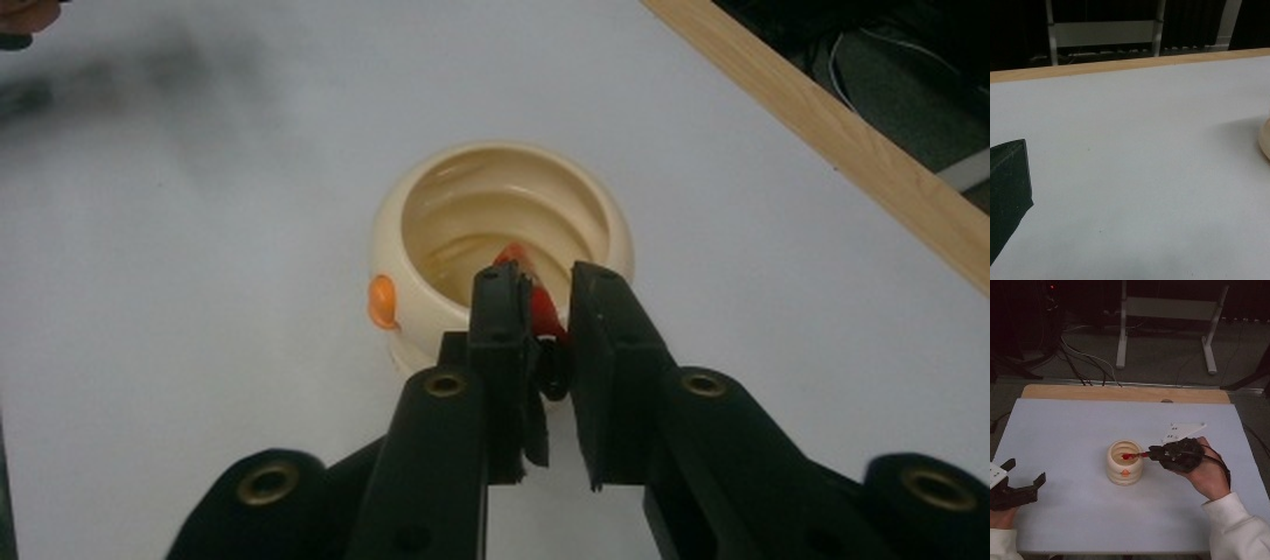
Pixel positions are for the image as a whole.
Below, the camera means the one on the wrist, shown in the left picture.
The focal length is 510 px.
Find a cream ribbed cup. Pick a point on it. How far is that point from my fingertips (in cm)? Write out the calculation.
Where the fingertips would meet: at (534, 309), depth ≈ 11.2 cm
Cream ribbed cup: at (438, 250), depth ≈ 22.9 cm
Forward = object depth − fingertip depth = 22.9 − 11.2 = 11.7 cm
Right of the fingertips ≈ -3.4 cm
Down from the fingertips ≈ -1.9 cm
Total distance = √(forward² + right² + down²) = √(11.7² + (-3.4)² + (-1.9)²) = 12.3 cm
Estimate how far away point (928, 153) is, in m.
1.363
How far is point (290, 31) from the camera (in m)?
0.394
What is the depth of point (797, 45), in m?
1.520
